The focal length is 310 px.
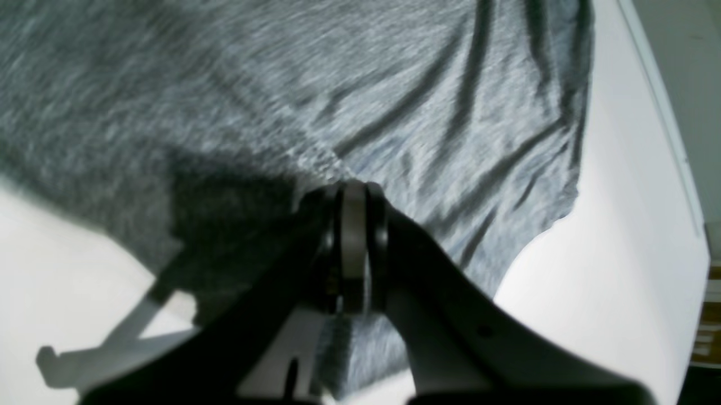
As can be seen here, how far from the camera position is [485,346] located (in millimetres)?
52
